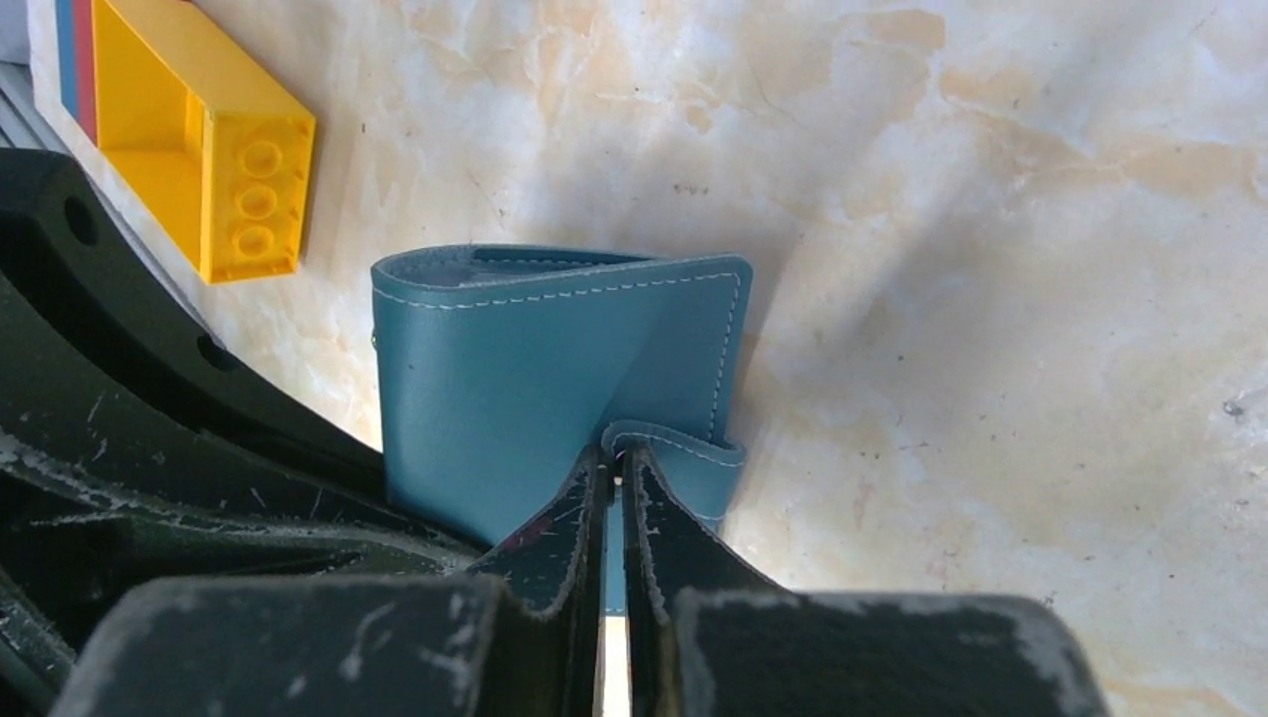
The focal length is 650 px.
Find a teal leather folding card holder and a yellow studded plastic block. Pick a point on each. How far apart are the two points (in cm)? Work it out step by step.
Teal leather folding card holder: pixel (561, 350), depth ≈ 13.5 cm
Yellow studded plastic block: pixel (199, 96), depth ≈ 19.6 cm
Gap across the image ≈ 14.2 cm
Depth gap = 19.6 − 13.5 = 6.1 cm
Total distance = √(gap across the image² + depth gap²) = √(14.2² + 6.1²) = 15.5 cm
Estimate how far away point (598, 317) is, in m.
0.134
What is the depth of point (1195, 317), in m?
0.102
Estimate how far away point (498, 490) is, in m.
0.152
